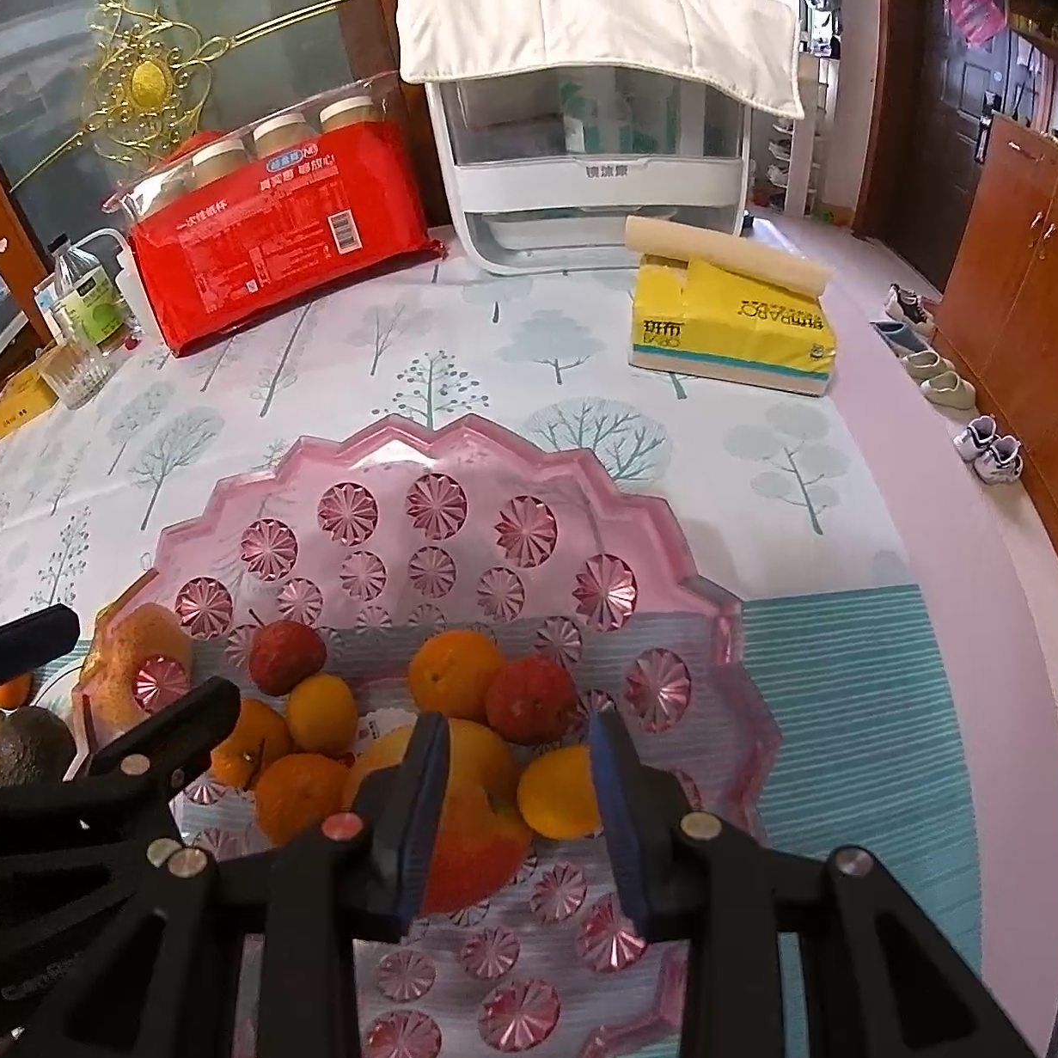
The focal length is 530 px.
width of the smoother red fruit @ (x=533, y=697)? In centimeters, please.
3.1 cm
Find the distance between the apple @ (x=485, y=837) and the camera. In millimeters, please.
148 mm
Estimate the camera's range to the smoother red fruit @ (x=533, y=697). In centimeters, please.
17.8 cm
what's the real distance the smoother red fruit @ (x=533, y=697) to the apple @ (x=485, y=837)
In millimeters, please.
52 mm
